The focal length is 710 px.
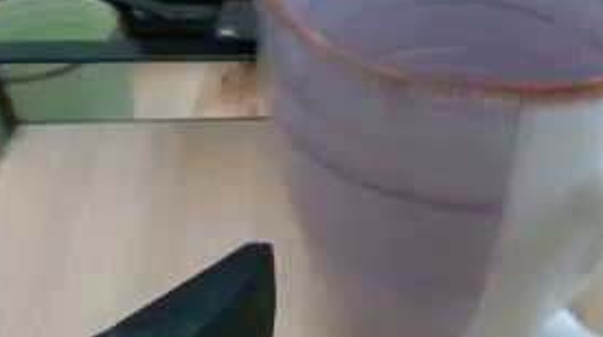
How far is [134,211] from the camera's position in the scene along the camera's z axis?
0.234 meters

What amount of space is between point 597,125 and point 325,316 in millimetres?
111

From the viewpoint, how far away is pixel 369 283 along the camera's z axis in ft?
0.500

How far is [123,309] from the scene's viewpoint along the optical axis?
207mm

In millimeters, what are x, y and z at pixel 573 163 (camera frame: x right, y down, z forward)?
(45, -1, 114)

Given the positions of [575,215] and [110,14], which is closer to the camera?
[575,215]

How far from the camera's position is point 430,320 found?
0.154 meters

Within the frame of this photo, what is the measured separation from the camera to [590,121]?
0.357ft

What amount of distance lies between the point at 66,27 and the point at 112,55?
0.635ft

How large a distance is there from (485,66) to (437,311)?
2.67 inches

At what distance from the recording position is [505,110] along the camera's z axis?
0.107 meters

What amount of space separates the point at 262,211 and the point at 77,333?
6.4cm

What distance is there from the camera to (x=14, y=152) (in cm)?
25.6

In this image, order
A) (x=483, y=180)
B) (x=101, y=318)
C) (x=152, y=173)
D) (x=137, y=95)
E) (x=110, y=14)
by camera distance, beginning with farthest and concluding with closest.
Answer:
(x=137, y=95) > (x=110, y=14) > (x=152, y=173) > (x=101, y=318) > (x=483, y=180)

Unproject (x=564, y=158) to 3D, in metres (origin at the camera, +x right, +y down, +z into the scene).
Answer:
(0.043, -0.002, 0.113)

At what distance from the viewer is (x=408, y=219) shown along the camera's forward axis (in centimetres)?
13.0

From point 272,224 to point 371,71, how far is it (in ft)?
0.397

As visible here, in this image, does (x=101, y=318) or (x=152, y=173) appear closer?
(x=101, y=318)

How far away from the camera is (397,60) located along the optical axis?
0.180 meters

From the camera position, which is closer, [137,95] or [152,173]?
[152,173]

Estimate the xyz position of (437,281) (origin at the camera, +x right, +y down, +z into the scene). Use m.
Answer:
(0.027, 0.022, 0.140)

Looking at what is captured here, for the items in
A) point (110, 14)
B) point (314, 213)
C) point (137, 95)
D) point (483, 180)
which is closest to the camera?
point (483, 180)

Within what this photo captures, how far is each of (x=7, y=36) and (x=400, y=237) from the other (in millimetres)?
342
